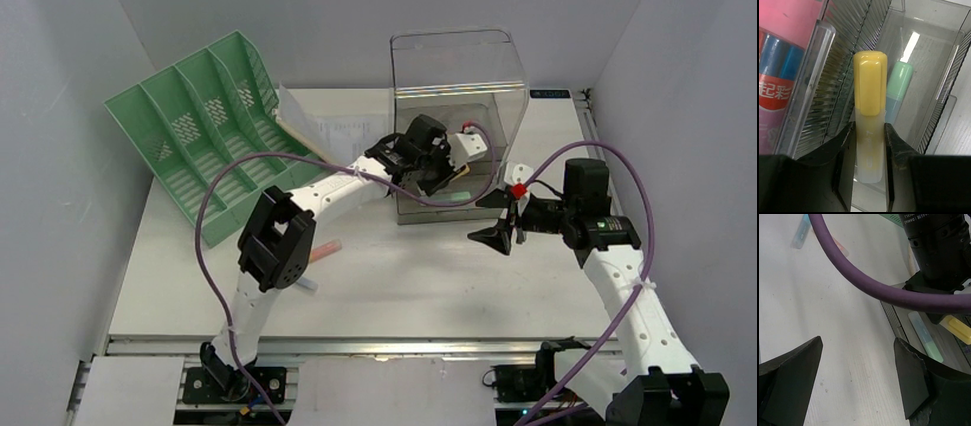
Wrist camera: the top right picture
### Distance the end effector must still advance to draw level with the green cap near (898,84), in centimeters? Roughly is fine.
9

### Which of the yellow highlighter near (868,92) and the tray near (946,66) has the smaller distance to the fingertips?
yellow highlighter

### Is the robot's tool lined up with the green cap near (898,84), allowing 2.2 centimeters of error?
no

